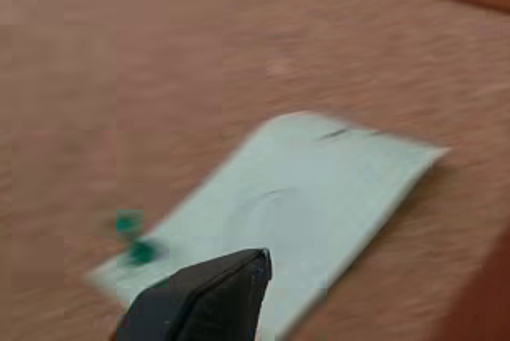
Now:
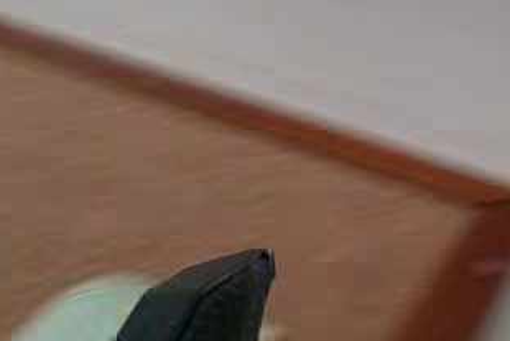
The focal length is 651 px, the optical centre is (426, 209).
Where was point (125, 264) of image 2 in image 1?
[305, 103]
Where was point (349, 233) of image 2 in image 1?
[507, 69]
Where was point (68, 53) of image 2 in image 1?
out of view
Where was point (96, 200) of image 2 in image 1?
[274, 53]
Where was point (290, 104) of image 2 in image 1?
out of view
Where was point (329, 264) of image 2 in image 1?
[490, 96]
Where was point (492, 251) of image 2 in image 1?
out of view
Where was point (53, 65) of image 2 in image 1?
out of view
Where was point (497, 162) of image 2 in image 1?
out of view
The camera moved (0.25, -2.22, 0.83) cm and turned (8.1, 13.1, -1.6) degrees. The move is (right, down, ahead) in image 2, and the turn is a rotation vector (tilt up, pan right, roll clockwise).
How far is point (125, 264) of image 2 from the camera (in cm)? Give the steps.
In image 1: (305, 103)
Lens distortion: small
With the camera's turn undone = (305, 103) rotated by (-8.1, -13.1, 1.6) degrees = (146, 186)
Shift in y = 186 - 264 = -78 px
Pixels from centre = 186 - 209 = -23 px
Depth = (focal length * move down - pixels from centre * move ahead) / shift = (651 * (-2.22) - (-23) * 0.83) / (-78) = (-1445.22 - (-19.09)) / (-78) = -1426.13 / (-78) = 18.3 cm
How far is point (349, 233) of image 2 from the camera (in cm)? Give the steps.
In image 1: (507, 69)
Lens distortion: small
With the camera's turn undone = (507, 69) rotated by (-8.1, -13.1, 1.6) degrees = (360, 164)
Shift in y = 164 - 233 = -69 px
Pixels from centre = 164 - 209 = -45 px
Depth = (focal length * move down - pixels from centre * move ahead) / shift = (651 * (-2.22) - (-45) * 0.83) / (-69) = (-1445.22 - (-37.35)) / (-69) = -1407.87 / (-69) = 20.4 cm
